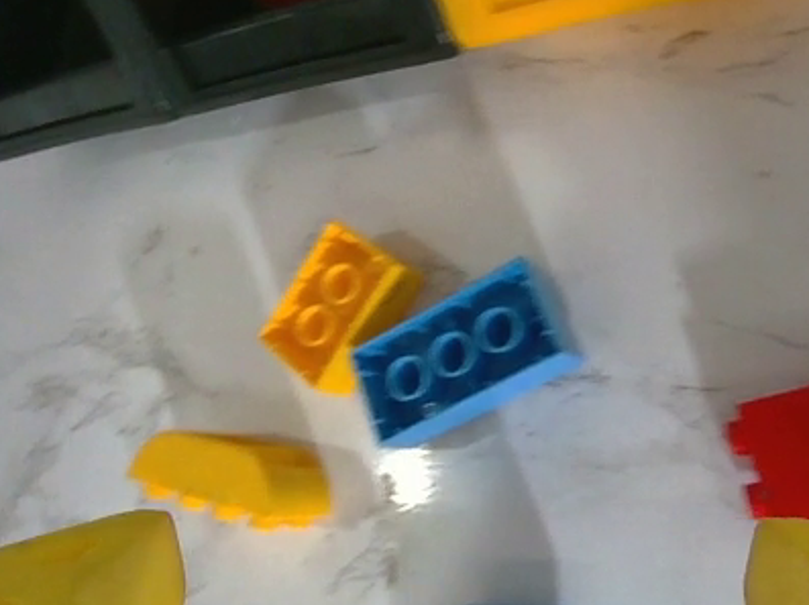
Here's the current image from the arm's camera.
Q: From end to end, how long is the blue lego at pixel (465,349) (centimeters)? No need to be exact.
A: 7 cm, roughly.
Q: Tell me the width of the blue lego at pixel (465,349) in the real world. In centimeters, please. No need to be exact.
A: It's about 4 cm across.
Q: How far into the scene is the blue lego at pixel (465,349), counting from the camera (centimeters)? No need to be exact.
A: It's about 24 cm away.
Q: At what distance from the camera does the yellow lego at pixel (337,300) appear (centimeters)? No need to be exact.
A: Around 26 cm.
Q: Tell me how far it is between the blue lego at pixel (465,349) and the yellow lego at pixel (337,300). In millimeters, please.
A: It's about 49 mm.
